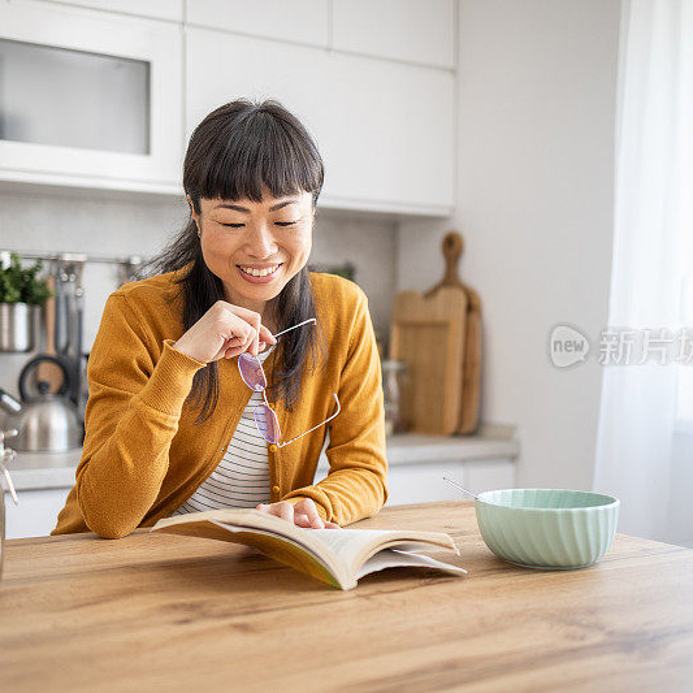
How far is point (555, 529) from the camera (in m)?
1.114
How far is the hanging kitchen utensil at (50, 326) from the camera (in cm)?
272.3
